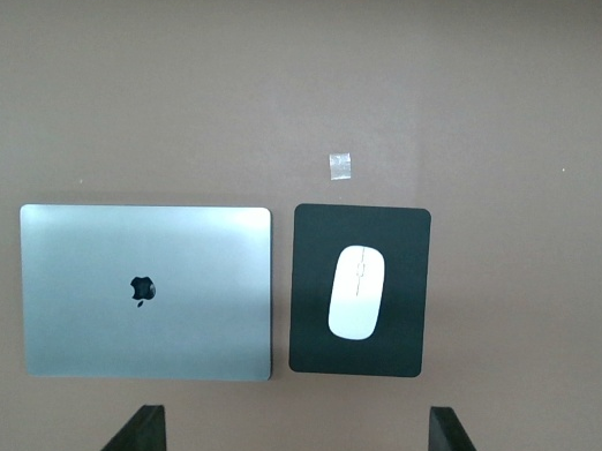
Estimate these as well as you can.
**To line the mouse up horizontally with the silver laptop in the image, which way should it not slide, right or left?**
right

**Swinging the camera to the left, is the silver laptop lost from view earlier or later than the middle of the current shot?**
later

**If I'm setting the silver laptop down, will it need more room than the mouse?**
yes

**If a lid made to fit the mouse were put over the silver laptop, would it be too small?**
yes

